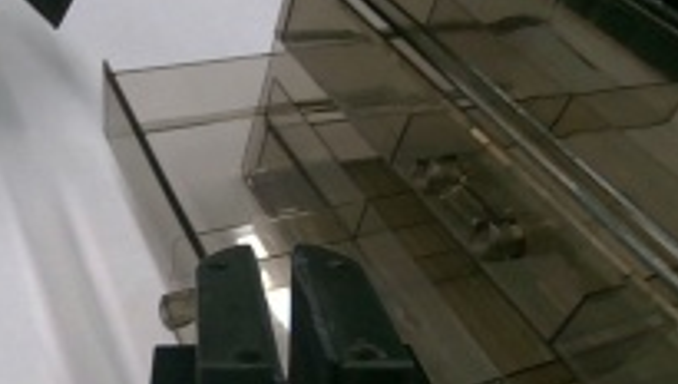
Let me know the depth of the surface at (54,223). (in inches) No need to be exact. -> 10 in
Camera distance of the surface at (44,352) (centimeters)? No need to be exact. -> 22 cm
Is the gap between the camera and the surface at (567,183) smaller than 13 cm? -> No
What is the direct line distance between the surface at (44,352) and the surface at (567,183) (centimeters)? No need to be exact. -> 16 cm
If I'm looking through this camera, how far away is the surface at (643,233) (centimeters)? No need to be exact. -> 17 cm
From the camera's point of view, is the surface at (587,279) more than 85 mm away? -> Yes
